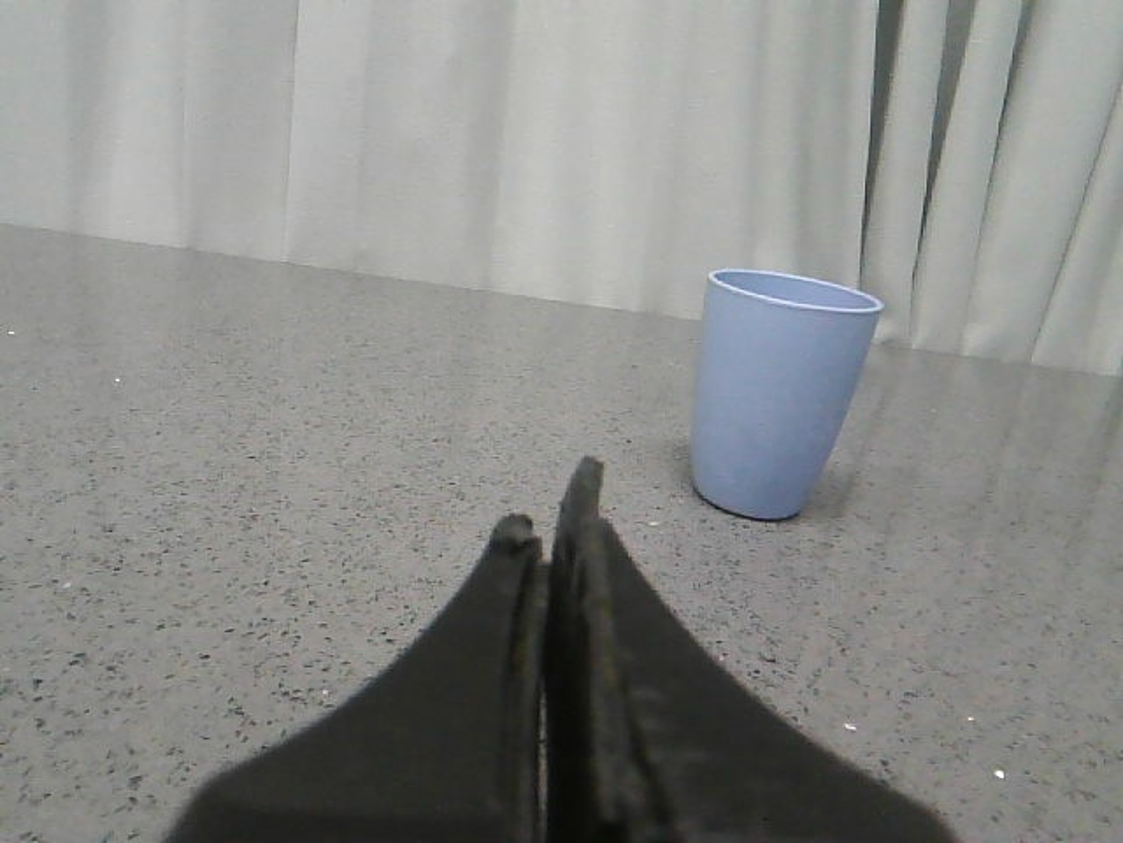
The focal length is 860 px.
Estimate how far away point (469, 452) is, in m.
0.430
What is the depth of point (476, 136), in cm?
74.4
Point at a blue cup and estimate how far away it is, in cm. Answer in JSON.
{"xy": [785, 338], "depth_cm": 36.3}
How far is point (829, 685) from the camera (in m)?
0.287
